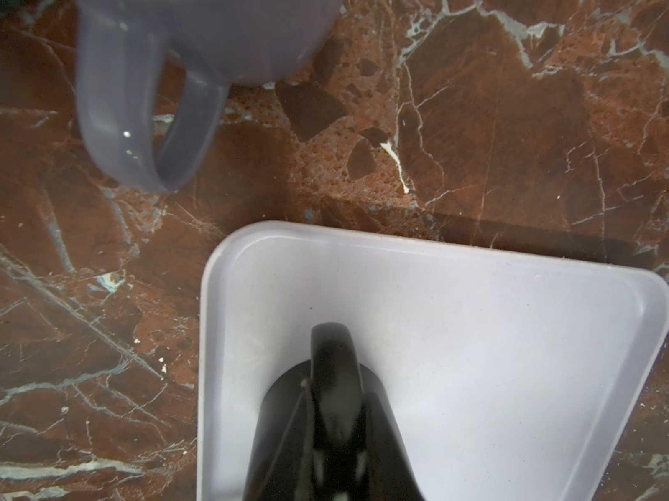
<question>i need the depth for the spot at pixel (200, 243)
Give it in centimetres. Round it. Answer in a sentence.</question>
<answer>I'd estimate 14 centimetres.</answer>
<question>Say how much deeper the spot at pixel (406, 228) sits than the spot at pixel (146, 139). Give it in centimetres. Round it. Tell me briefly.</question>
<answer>Around 8 centimetres deeper.</answer>
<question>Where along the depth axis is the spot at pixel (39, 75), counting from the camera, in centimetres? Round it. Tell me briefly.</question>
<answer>12 centimetres, roughly.</answer>
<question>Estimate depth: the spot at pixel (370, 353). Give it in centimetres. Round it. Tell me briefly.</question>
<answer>Maybe 17 centimetres.</answer>
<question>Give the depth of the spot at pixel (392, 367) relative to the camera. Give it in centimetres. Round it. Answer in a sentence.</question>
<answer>The camera is 17 centimetres from the spot at pixel (392, 367).</answer>
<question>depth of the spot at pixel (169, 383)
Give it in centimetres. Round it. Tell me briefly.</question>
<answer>Roughly 16 centimetres from the viewpoint.</answer>
